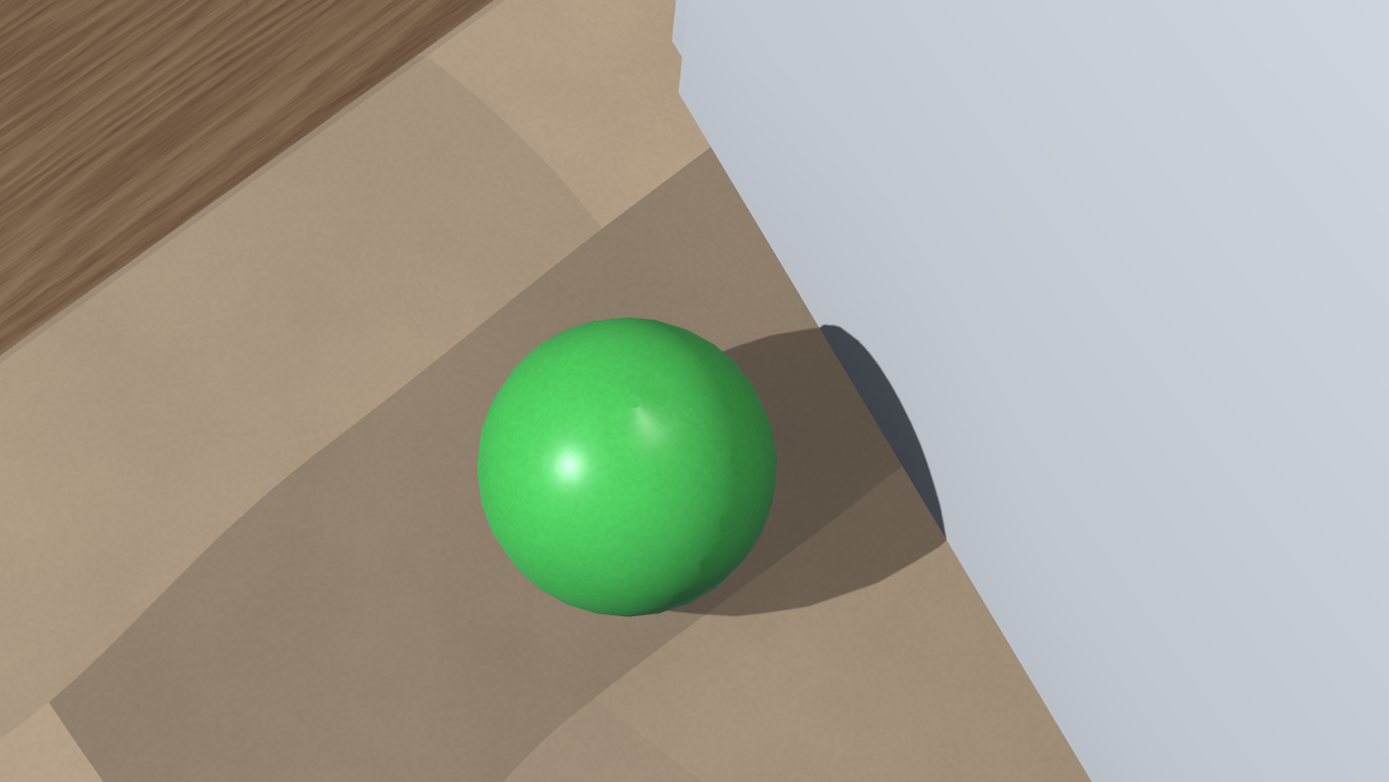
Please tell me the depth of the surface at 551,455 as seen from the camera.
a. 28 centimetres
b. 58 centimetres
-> b
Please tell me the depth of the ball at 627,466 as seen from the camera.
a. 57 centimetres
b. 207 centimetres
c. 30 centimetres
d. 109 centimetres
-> a
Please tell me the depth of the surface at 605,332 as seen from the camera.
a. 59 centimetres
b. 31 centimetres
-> a
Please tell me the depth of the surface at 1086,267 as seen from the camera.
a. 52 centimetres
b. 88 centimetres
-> a
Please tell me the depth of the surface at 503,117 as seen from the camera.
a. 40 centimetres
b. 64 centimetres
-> b
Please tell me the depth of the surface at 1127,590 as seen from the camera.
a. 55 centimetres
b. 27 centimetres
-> a
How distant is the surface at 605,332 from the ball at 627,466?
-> 2 centimetres
